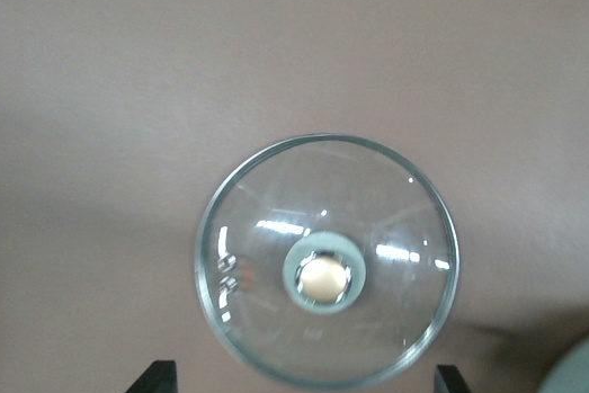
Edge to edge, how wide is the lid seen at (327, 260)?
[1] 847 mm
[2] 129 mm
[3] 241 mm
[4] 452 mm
3
